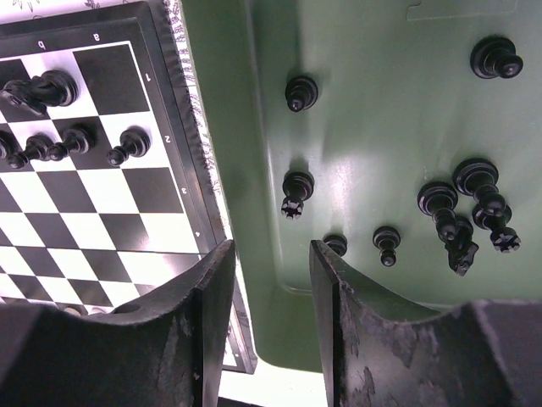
What's nearer the camera in this picture, the spot at pixel (484, 67) or the spot at pixel (37, 261)? -> The spot at pixel (484, 67)
depth from camera for the spot at pixel (218, 347)
Use inches. -> 4.3 inches
Please report the distance between the lens and the spot at pixel (292, 109). Use inches. -> 5.7 inches
I want to know how far the spot at pixel (373, 142) is from the camera. Use inches. -> 6.6 inches
